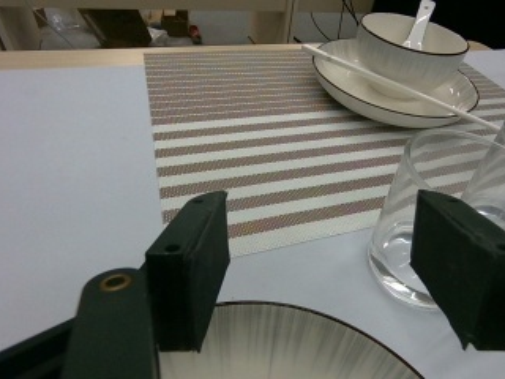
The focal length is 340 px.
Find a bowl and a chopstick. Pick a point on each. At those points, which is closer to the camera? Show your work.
Bowl: pixel (422, 67), depth ~ 32.1 cm
Chopstick: pixel (311, 49), depth ~ 36.4 cm
Compare the depths: 32.1 < 36.4
Answer: bowl
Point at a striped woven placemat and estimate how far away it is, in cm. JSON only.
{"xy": [259, 138], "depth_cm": 30.6}
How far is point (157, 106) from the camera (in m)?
0.318
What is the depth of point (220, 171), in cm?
26.7
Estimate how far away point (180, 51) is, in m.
0.410
